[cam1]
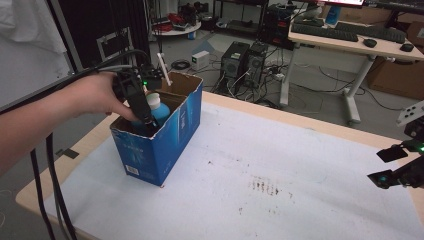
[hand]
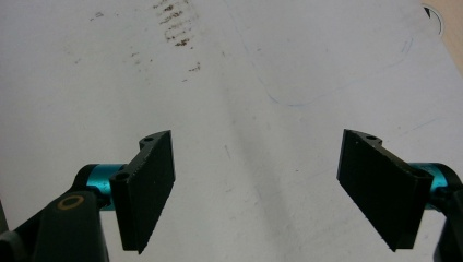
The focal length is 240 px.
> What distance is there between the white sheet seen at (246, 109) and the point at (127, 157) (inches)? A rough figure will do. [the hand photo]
5 in
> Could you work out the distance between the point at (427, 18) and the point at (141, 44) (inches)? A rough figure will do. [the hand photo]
13 in
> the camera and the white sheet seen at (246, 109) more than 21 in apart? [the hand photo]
no
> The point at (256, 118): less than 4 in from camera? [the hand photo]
no
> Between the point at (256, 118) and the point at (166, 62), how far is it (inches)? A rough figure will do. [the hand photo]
5 in
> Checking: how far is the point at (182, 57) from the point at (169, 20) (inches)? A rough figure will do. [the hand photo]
2 in
